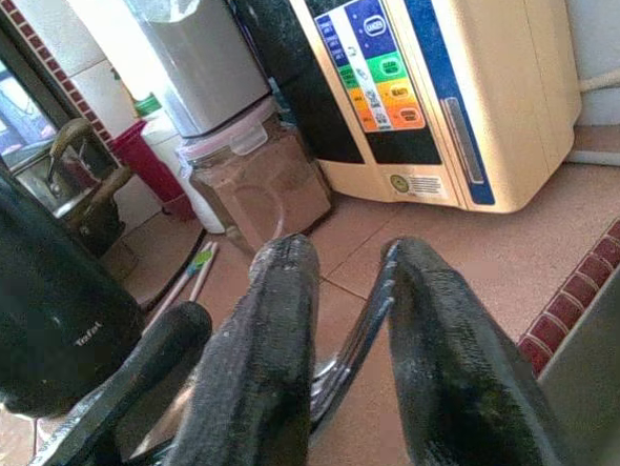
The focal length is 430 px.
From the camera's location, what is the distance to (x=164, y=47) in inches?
14.99

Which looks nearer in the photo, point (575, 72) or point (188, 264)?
point (575, 72)

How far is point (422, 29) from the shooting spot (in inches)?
10.03

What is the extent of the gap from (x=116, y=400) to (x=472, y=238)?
28.6cm

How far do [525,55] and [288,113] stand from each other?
0.758 feet

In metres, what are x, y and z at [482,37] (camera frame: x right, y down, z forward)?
(0.106, -0.120, 0.250)

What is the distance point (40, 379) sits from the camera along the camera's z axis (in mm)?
383

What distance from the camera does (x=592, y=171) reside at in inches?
13.03

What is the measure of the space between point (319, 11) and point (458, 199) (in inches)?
7.03

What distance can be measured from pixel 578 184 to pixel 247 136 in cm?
29.1

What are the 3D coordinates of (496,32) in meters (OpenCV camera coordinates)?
(0.117, -0.126, 0.256)

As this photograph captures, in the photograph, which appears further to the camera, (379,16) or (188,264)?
(188,264)

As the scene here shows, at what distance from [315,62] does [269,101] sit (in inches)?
3.66

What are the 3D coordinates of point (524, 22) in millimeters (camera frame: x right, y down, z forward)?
(143, -140, 270)

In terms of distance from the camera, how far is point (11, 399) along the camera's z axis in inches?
15.27

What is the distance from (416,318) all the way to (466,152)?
248mm

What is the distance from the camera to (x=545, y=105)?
0.983ft

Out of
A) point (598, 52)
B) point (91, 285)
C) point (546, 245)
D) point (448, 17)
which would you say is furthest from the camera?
point (91, 285)

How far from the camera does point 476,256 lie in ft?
1.051

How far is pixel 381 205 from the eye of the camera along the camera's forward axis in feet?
1.438

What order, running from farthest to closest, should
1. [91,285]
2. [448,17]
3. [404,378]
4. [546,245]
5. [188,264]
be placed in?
[188,264] > [91,285] > [546,245] > [448,17] > [404,378]

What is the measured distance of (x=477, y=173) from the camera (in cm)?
29.9

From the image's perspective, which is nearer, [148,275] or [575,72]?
[575,72]
